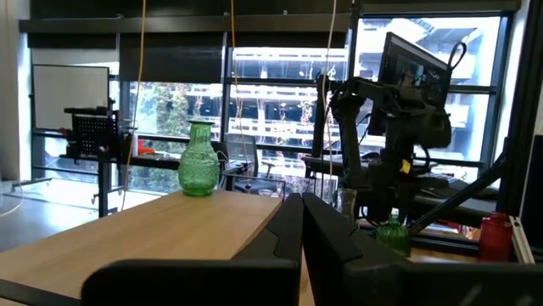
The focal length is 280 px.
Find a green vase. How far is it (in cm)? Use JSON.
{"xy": [198, 162], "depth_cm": 48.0}
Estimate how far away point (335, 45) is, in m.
2.961
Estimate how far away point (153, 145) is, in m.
3.487
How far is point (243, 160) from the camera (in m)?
2.891
